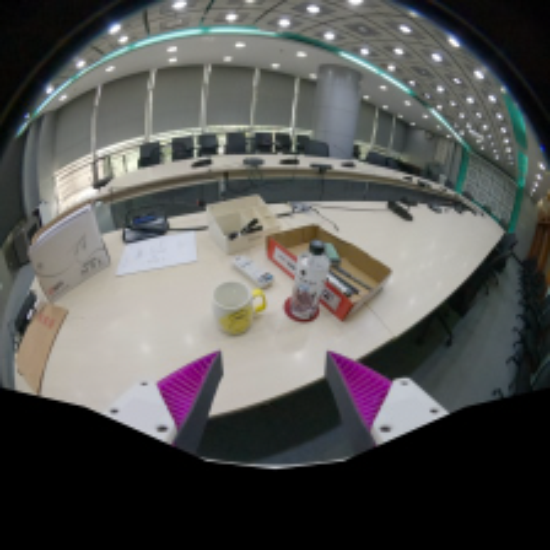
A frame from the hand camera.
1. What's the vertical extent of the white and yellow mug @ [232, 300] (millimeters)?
About 86 millimetres
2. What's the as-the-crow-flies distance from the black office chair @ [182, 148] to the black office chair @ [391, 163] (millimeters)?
About 4452 millimetres
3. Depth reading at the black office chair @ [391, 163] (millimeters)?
About 3662 millimetres
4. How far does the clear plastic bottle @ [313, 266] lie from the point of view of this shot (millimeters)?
About 413 millimetres
